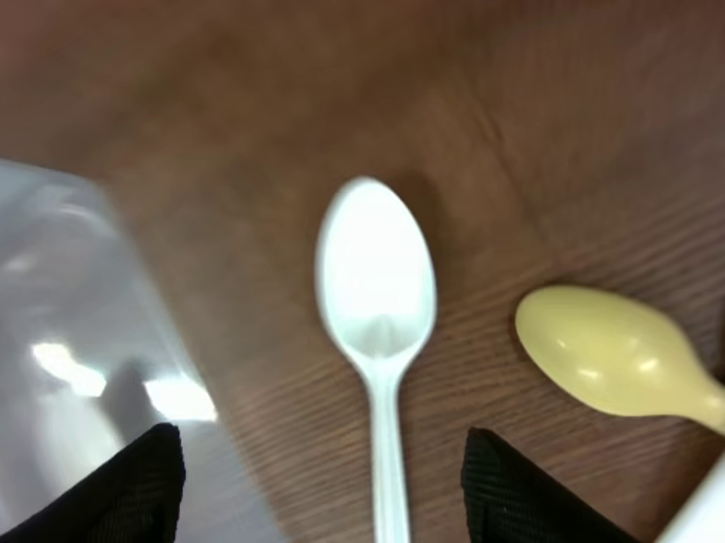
Input: Estimate the camera's range to point (719, 500).
A: 7.7 cm
B: 4.0 cm
C: 14.8 cm
Output: C
Input: depth from camera for point (216, 183)
A: 28.7 cm
B: 17.8 cm
C: 46.5 cm
D: 75.2 cm
Output: B
Input: how far behind point (529, 214), depth-wise, is point (15, 338)?
A: 3.5 cm
B: 2.1 cm
C: 5.8 cm
Output: A
Input: Checking: how far is point (585, 219) from my camera right now?
A: 27.7 cm
B: 15.8 cm
C: 48.5 cm
Output: B
